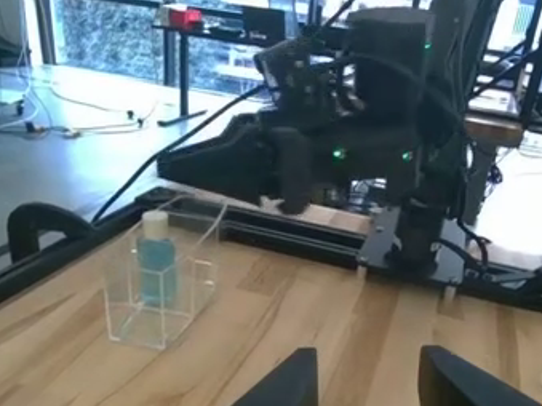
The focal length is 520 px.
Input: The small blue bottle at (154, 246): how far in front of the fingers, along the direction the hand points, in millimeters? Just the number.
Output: 359
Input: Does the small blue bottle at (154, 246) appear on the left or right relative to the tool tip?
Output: left
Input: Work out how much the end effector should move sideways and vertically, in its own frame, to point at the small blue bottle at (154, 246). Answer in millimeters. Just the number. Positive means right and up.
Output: (-169, -81)
